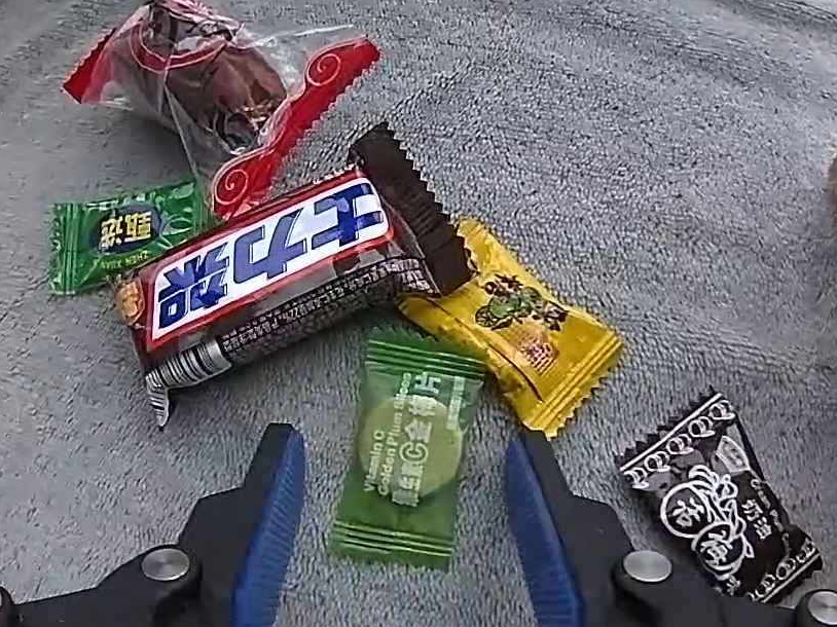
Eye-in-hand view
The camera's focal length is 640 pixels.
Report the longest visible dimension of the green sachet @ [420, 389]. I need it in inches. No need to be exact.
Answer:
2 in
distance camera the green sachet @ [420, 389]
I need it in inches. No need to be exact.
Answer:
5 in
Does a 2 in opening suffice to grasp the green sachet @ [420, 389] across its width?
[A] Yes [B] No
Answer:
[A]
